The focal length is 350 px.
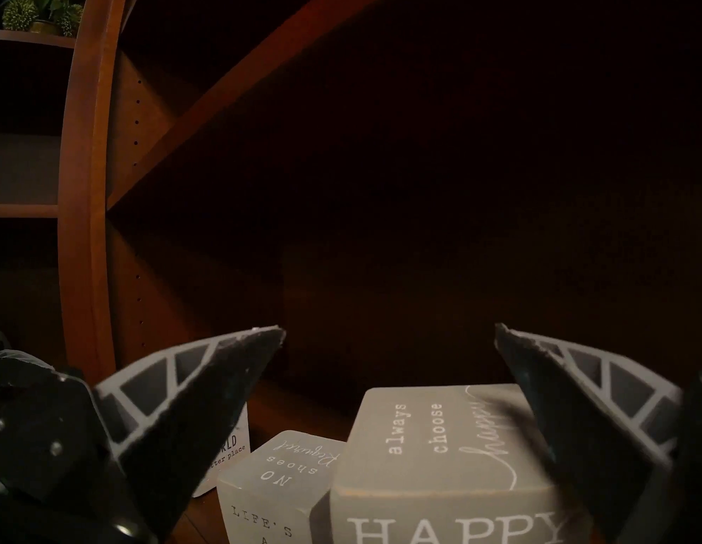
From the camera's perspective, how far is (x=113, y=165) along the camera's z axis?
0.45 metres

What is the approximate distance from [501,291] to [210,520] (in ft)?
1.12

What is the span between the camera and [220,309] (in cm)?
56.6

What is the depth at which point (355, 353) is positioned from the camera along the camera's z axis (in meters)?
0.52

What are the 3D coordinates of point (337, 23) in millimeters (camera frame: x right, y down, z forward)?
(-5, -75, 94)

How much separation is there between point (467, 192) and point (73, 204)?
50.0 centimetres

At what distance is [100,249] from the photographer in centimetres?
43.2

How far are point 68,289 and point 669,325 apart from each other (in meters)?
0.66

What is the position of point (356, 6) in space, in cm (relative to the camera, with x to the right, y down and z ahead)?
(0.0, -7.6, 8.7)

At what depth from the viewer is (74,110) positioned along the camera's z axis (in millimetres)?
414

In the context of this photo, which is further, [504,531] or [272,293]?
[272,293]

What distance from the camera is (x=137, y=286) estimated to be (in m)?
0.48

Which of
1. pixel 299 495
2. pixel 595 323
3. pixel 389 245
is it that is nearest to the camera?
pixel 299 495

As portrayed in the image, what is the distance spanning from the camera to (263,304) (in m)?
0.62

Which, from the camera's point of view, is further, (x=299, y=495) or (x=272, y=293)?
(x=272, y=293)

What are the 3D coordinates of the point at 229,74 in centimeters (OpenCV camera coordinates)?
(-5.7, -8.9, 14.7)

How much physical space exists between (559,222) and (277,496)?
1.027ft

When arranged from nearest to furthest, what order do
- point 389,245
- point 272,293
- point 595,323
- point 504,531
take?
point 504,531, point 595,323, point 389,245, point 272,293

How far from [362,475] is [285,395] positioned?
1.575 ft

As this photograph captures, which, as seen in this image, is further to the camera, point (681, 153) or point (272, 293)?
point (272, 293)

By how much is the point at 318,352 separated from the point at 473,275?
12.38 inches

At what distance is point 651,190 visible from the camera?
23.5cm

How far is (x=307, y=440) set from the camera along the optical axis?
26.6 cm
